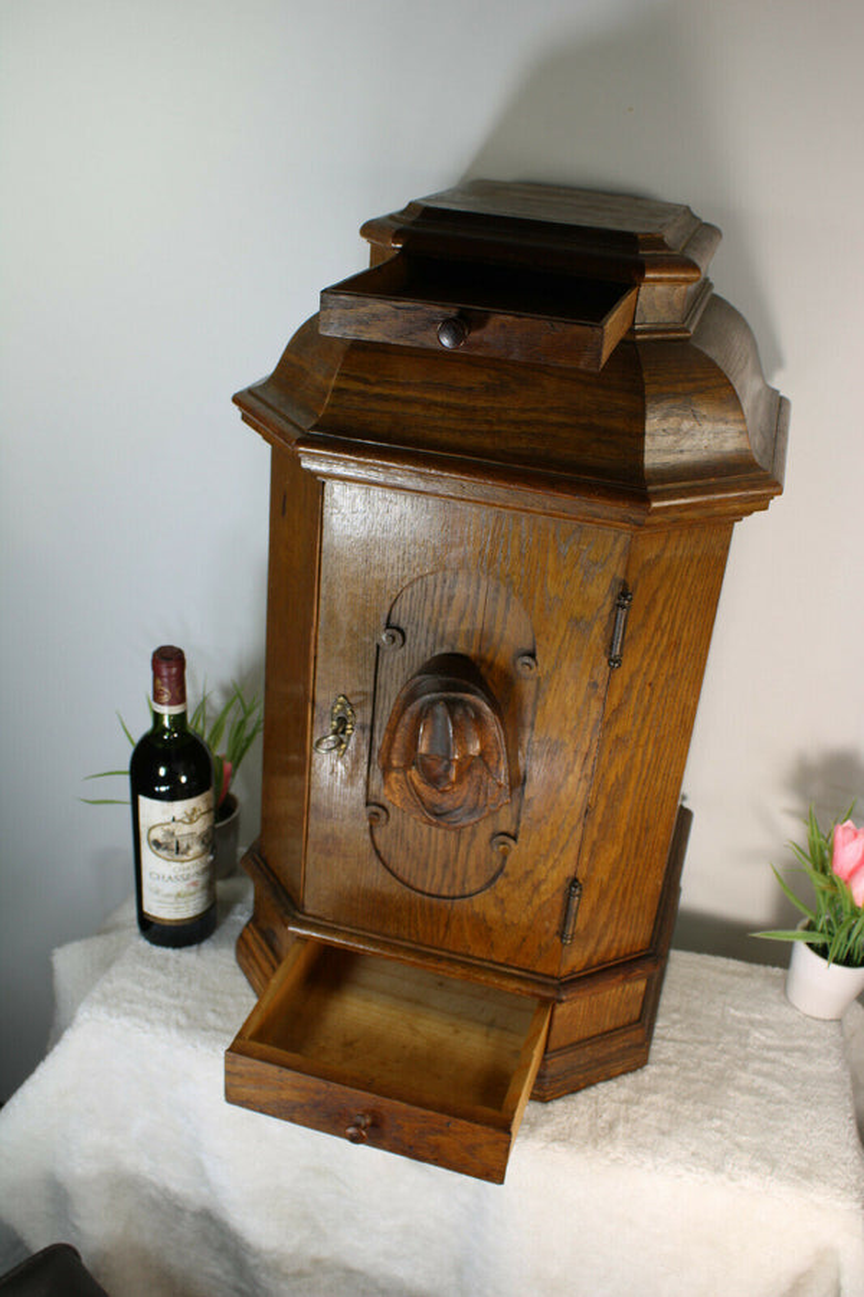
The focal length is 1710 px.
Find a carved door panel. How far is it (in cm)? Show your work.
Location: (454, 717)
Endpoints: (445, 946), (467, 505)
Apparent size = sqrt((467 - 445)^2 + (946 - 505)^2) = 442 px
Actual size ≈ 38.2 cm
Depth = focal length * actual size / apparent size = 1710 * 38.2 / 442 = 147.8 cm
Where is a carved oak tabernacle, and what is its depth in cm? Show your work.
Location: (486, 657)
Endpoints: (406, 1153), (565, 189)
Apparent size = sqrt((565 - 406)^2 + (1153 - 189)^2) = 977 px
Actual size ≈ 83.8 cm
Depth = focal length * actual size / apparent size = 1710 * 83.8 / 977 = 146.7 cm
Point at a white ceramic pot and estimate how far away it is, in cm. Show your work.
Location: (226, 839)
Endpoints: (222, 877), (232, 793)
Apparent size = sqrt((232 - 222)^2 + (877 - 793)^2) = 85 px
Actual size ≈ 9.2 cm
Depth = focal length * actual size / apparent size = 1710 * 9.2 / 85 = 185.1 cm
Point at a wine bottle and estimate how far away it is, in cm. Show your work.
Location: (173, 815)
Endpoints: (167, 645), (176, 945)
Apparent size = sqrt((176 - 167)^2 + (945 - 645)^2) = 300 px
Actual size ≈ 29.2 cm
Depth = focal length * actual size / apparent size = 1710 * 29.2 / 300 = 166.4 cm
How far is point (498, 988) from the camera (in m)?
1.581
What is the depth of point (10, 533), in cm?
198.1
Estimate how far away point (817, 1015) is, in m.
1.755
